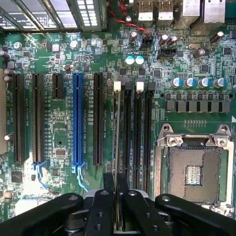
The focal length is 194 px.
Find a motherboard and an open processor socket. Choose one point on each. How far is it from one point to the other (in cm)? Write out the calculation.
Motherboard: at (60, 132), depth: about 20.0 cm
Open processor socket: at (193, 172), depth: about 19.2 cm
Difference across the image: about 14.0 cm
Depth difference = 20.0 - 19.2 = 0.8 cm
Total distance = sqrt(difference across the image^2 + depth difference^2) = sqrt(14.0^2 + 0.8^2) = 14.0 cm
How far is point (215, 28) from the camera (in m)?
0.170
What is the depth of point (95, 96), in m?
0.186
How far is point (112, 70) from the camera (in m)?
0.193
